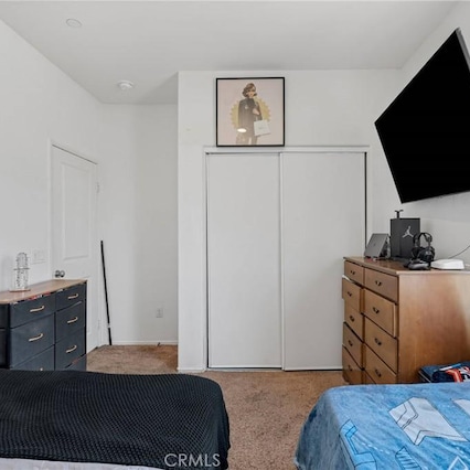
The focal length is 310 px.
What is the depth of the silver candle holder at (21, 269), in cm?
214.6
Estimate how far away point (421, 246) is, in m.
1.923
